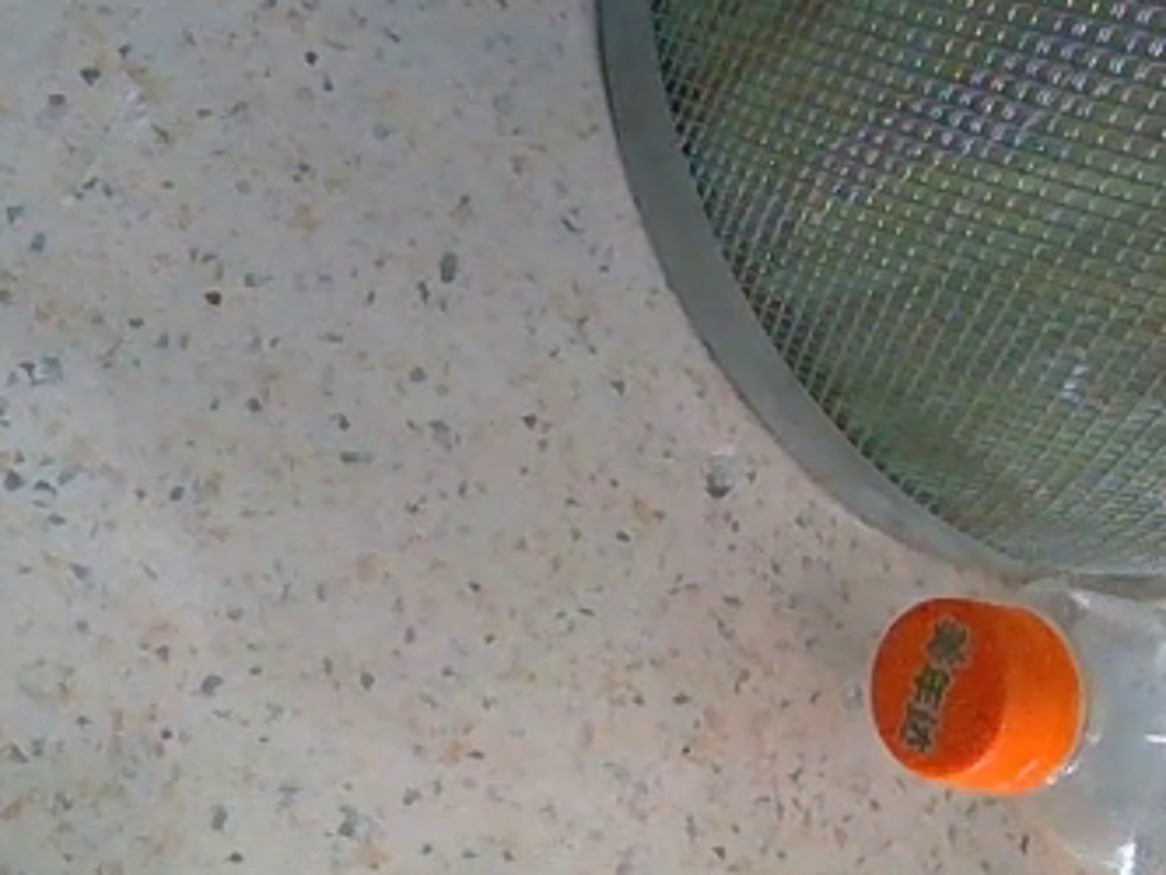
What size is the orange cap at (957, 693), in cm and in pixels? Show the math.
True size ≈ 3.3 cm
Edges: (874, 684), (1080, 707)
Size in the image = √((1080 - 874)² + (707 - 684)²) = 207 px
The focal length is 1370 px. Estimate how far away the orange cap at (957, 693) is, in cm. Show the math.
Distance from the camera = focal length × true size / size in the image = 1370 × 3.3 / 207 = 21.8 cm
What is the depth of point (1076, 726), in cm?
22.1
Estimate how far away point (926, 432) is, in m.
0.240
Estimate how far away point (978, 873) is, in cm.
26.3
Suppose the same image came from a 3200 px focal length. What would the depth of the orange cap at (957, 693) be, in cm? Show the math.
Distance from the camera = focal length × true size / size in the image = 3200 × 3.3 / 207 = 51.0 cm
